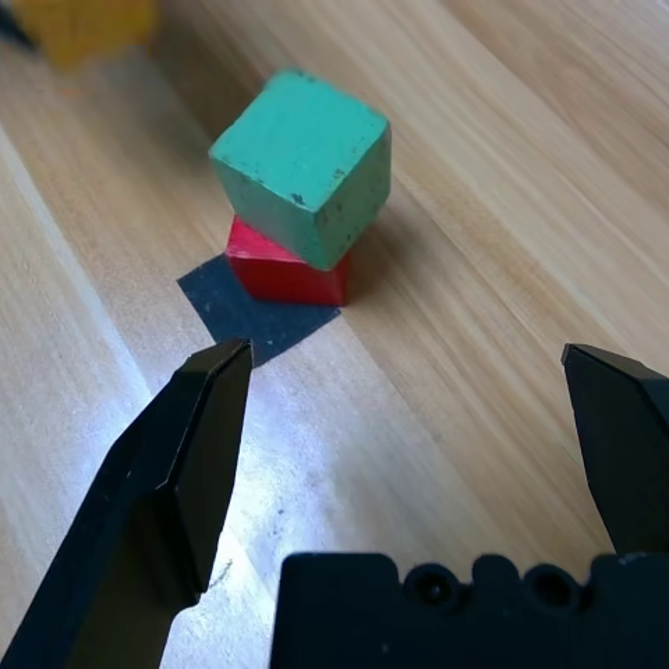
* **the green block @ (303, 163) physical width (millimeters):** 52
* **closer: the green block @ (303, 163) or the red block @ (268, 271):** green block
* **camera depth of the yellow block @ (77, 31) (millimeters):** 175
